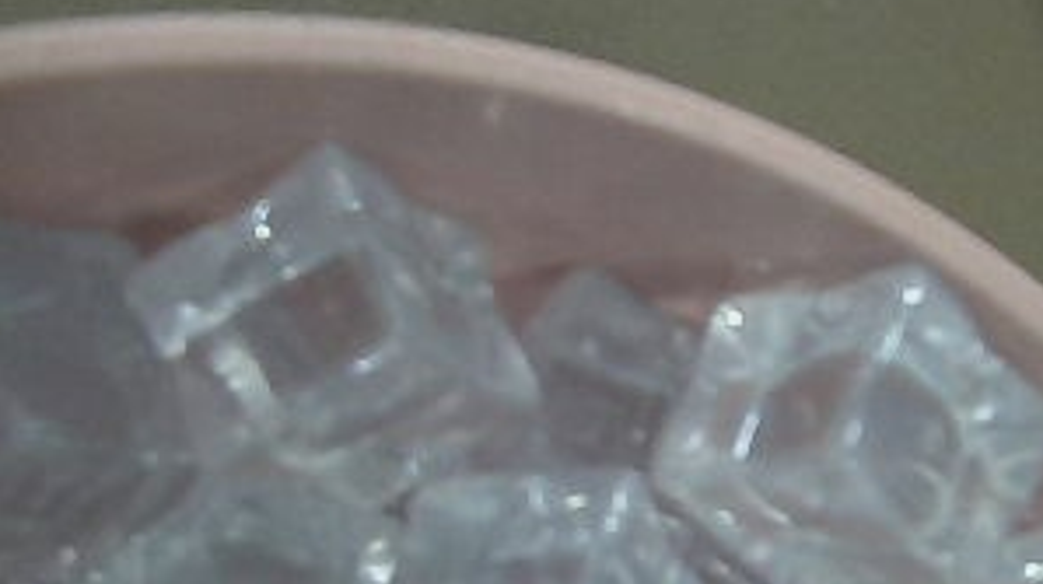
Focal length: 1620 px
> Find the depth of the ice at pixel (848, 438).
13.3 cm
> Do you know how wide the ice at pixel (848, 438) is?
2.9 cm
